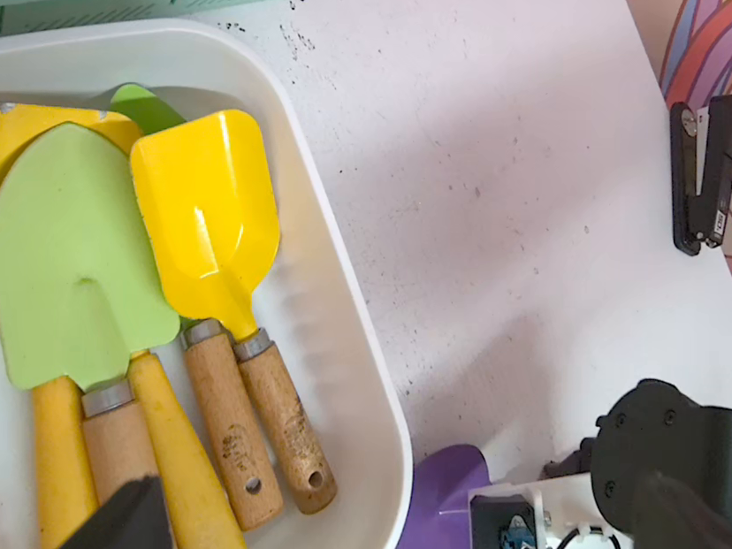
(1) Need to know if the spot at x=608, y=534 is further from the camera than the spot at x=530, y=219. (yes/no)
Solution: No
(2) Is the spot at x=617, y=246 more in the foreground than the spot at x=214, y=9? (yes/no)
Solution: No
(3) Looking at this photo, what's the depth of the spot at x=157, y=180? Use metres.
Solution: Around 0.262m.
(4) Looking at this photo, is the spot at x=625, y=368 or the spot at x=163, y=458 farther from where the picture was taken?
Solution: The farther one is the spot at x=625, y=368.
(5) How far is the spot at x=617, y=246 located from the spot at x=608, y=534? Use metres.
Solution: The distance is about 0.264m.
(6) Compute the norm of the vector from the spot at x=163, y=458 to the spot at x=625, y=368. Use metres.
Solution: Around 0.383m.
